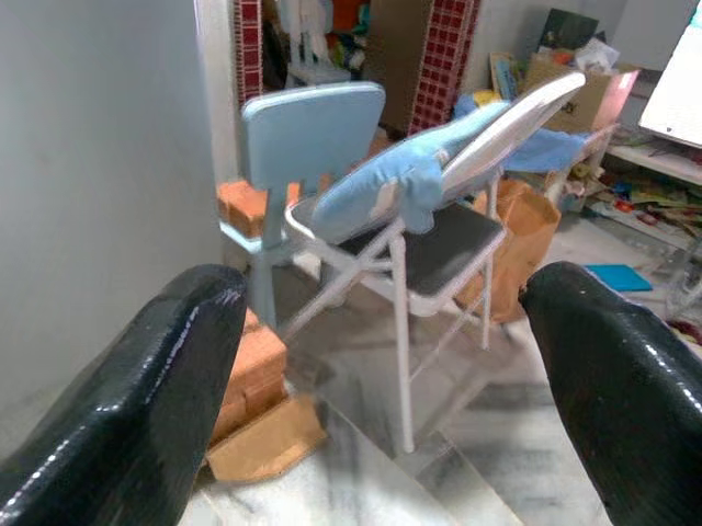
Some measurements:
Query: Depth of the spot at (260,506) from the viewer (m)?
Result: 0.811
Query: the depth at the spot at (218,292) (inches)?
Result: 3.3
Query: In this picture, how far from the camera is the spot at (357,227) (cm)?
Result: 69.5
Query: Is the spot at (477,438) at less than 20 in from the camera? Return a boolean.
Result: False
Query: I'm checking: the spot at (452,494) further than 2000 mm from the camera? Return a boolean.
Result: False
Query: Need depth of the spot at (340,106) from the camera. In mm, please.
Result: 898
